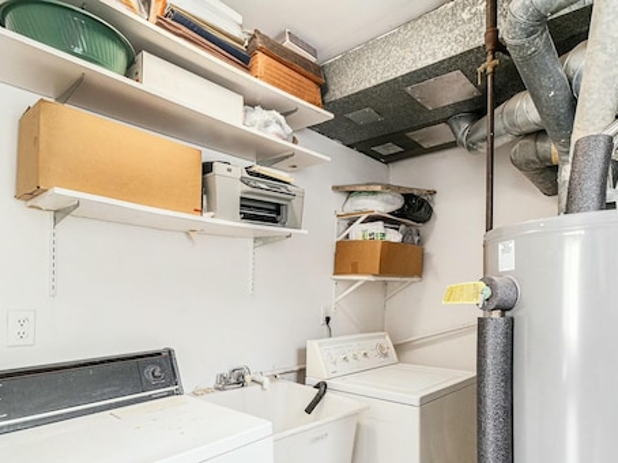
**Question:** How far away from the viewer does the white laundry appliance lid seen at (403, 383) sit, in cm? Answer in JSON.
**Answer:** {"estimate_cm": 190.4}

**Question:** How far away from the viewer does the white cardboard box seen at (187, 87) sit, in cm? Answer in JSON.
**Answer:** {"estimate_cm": 148.0}

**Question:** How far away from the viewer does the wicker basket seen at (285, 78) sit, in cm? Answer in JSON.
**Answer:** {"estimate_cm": 174.1}

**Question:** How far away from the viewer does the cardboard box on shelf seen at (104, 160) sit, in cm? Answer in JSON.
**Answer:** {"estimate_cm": 129.8}

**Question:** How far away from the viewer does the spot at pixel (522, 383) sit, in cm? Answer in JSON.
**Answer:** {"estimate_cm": 100.9}

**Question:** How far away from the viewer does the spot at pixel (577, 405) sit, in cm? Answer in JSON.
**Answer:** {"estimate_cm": 93.1}

